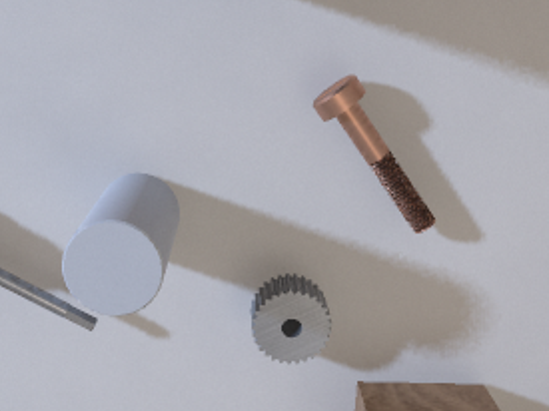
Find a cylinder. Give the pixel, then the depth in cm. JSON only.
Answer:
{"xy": [122, 246], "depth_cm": 19.2}

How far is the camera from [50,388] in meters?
0.262

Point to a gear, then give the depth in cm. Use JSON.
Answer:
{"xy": [290, 304], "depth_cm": 24.1}

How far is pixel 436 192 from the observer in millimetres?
251

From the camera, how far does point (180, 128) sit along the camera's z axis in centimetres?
24.2

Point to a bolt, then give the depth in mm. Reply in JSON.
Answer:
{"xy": [372, 148], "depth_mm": 235}

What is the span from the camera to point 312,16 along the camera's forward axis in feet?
0.774
